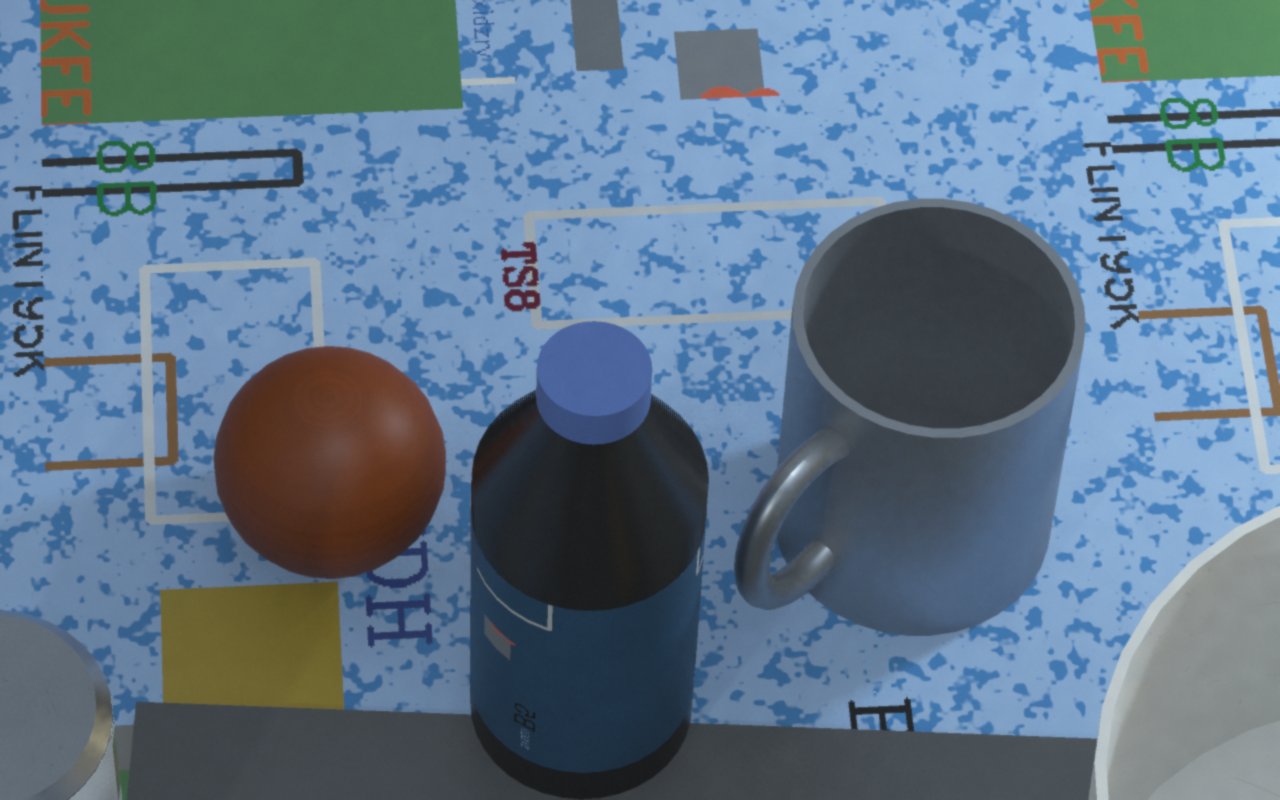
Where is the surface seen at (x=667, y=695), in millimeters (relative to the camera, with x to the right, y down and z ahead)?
(8, 82, 1423)

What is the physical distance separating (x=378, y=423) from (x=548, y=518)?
0.366ft

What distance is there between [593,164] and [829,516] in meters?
0.178

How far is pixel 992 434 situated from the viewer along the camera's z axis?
140.5 centimetres

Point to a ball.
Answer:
[330,462]

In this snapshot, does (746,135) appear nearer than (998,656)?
No

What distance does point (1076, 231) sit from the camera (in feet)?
5.153

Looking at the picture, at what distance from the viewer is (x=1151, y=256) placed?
1566 mm

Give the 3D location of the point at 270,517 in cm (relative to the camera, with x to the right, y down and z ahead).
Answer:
(-10.4, 3.3, 144.9)

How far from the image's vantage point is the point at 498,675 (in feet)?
4.645

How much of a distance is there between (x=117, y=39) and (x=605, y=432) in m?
0.335

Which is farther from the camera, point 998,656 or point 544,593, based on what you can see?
point 998,656

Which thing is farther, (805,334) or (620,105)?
(620,105)

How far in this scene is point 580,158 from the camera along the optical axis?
1581 millimetres

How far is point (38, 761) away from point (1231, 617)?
0.330 metres

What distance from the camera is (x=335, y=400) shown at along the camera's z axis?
1.446m

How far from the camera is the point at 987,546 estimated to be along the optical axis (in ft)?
4.770

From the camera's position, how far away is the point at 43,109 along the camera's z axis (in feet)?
5.201
